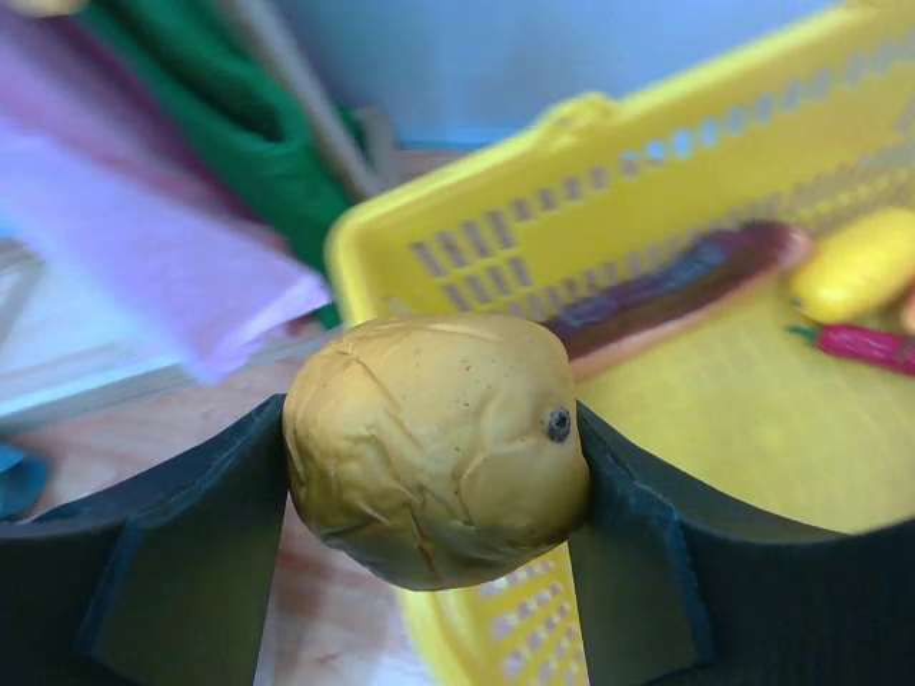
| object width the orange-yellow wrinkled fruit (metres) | 0.061 |
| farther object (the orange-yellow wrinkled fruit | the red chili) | red chili |
